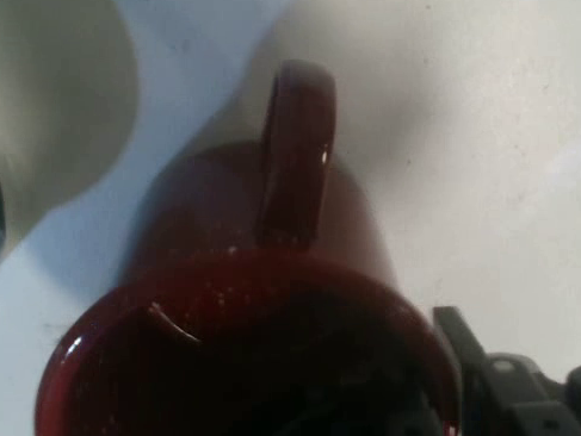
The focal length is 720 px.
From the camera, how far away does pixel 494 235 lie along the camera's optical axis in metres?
0.25

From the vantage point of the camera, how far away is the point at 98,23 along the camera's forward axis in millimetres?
212

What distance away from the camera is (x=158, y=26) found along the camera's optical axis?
21.4 cm

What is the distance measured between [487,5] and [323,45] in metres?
0.05

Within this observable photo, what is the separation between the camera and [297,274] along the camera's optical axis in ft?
0.46

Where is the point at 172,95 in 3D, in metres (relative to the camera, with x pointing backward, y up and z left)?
(-0.223, 0.038, 0.036)

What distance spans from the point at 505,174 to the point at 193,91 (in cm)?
10.6

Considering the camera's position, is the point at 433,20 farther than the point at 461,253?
No

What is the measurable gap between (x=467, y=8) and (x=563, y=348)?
0.14 meters

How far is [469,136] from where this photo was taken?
0.24 m

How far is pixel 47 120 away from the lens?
0.23 metres

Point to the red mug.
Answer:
(230, 336)

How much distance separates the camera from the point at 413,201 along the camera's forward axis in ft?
0.80

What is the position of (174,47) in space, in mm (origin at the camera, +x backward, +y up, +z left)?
(-217, 51, 34)

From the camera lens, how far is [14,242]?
0.24 meters

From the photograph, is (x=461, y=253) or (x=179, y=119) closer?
(x=179, y=119)

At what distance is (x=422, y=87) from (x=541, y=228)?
0.226 feet

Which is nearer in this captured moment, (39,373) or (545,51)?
(545,51)
